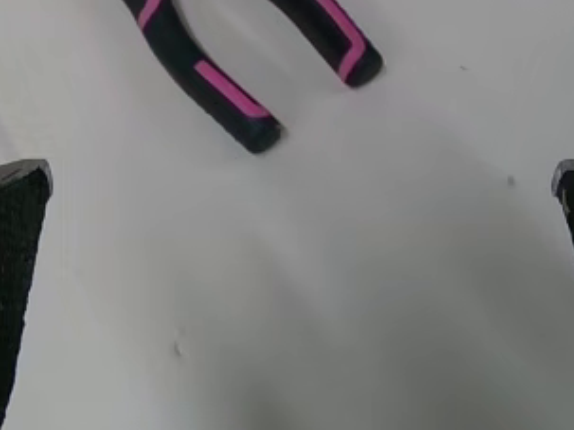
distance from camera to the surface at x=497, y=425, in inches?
about 7.3 inches

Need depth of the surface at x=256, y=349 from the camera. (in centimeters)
about 20.2 centimeters

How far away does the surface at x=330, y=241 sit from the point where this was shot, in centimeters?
about 21.4 centimeters

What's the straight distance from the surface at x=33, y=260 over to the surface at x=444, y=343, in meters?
about 0.128 meters

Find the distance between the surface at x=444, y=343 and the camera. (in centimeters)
about 19.8 centimeters

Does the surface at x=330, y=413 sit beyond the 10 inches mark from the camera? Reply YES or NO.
NO

